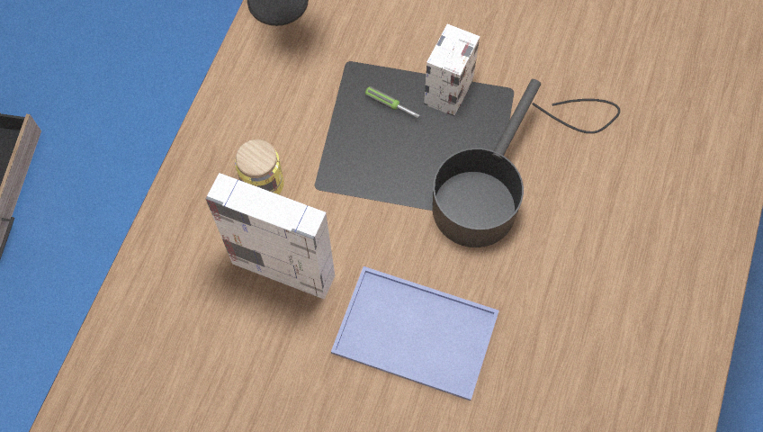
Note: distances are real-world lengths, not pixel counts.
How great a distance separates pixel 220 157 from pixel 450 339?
593 mm

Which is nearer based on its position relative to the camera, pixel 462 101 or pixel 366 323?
pixel 366 323

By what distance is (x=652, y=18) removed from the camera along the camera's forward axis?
2046mm

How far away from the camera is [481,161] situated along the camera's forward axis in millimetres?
1852

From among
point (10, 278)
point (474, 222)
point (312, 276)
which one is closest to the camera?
point (312, 276)

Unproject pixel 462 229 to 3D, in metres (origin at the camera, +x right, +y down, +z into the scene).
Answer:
(0.150, 0.024, 1.759)

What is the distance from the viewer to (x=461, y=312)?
177.6cm

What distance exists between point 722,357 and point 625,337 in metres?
0.18

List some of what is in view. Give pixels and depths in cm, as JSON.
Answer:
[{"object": "box", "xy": [451, 69], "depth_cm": 180.9}, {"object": "screwdriver", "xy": [387, 101], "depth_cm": 194.1}]

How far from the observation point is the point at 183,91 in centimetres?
300.9

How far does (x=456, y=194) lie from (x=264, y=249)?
0.42 meters

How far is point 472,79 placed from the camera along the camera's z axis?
6.488 feet

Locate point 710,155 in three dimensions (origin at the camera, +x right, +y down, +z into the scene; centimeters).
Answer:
(66.3, -12.3, 191.1)

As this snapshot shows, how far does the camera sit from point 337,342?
5.723 ft

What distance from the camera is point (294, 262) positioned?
1.66 m

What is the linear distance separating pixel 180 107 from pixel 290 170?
3.936 feet

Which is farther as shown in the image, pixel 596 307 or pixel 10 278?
pixel 10 278

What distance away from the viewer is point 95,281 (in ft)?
9.03
